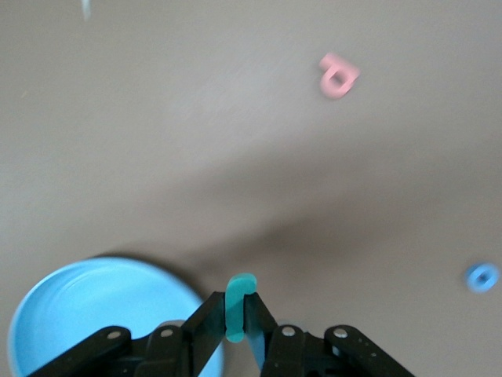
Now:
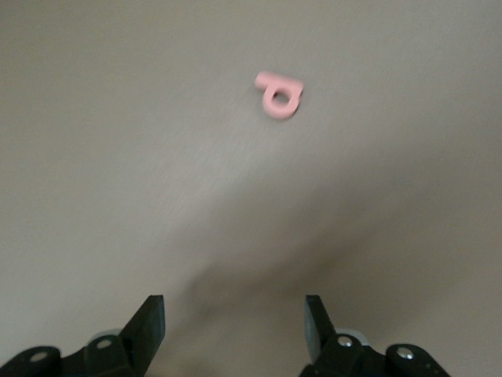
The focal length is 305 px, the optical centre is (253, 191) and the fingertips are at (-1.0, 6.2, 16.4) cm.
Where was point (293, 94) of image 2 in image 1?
[349, 79]
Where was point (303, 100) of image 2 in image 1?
[354, 86]
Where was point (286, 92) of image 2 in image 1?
[344, 76]
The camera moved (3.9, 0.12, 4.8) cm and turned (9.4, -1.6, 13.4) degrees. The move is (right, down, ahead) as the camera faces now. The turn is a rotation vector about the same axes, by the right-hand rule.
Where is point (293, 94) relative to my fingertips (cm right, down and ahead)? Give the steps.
In image 1: (349, 79)
Lens distortion: small
Corrected for the turn = (349, 79) rotated by (-9.4, 1.6, -13.4) degrees = (332, 113)
Disparity in x = 332 - 293 = 39 px
Pixels from centre = 332 - 253 = 79 px
Depth = (focal length * move right - pixels from centre * move ahead) / disparity = (305 * 3.9 - 79 * 4.8) / 39 = (1189.5 - 379.2) / 39 = 810.3 / 39 = 20.8 cm
Right of the camera = (x - centre x) * depth / focal length = (293 - 253) * 20.8 / 305 = 2.7 cm
Down from the camera = (y - centre y) * depth / focal length = (94 - 191) * 20.8 / 305 = -6.6 cm
From the fingertips = (right, down, depth) - fingertips = (2.7, -6.6, 20.8) - (-1.0, 6.2, 16.4) = (3.7, -12.8, 4.4) cm
Would closing now pinch that exact spot? no
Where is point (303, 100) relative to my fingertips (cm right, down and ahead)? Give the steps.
In image 1: (354, 86)
Lens distortion: small
Corrected for the turn = (354, 86) rotated by (-9.4, 1.6, -13.4) degrees = (338, 118)
Disparity in x = 338 - 303 = 35 px
Pixels from centre = 338 - 253 = 85 px
Depth = (focal length * move right - pixels from centre * move ahead) / disparity = (305 * 3.9 - 85 * 4.8) / 35 = (1189.5 - 408) / 35 = 781.5 / 35 = 22.3 cm
Right of the camera = (x - centre x) * depth / focal length = (303 - 253) * 22.3 / 305 = 3.7 cm
Down from the camera = (y - centre y) * depth / focal length = (100 - 191) * 22.3 / 305 = -6.7 cm
From the fingertips = (right, down, depth) - fingertips = (3.7, -6.7, 22.3) - (-1.0, 6.2, 16.4) = (4.7, -12.9, 5.9) cm
Would closing now pinch that exact spot? no
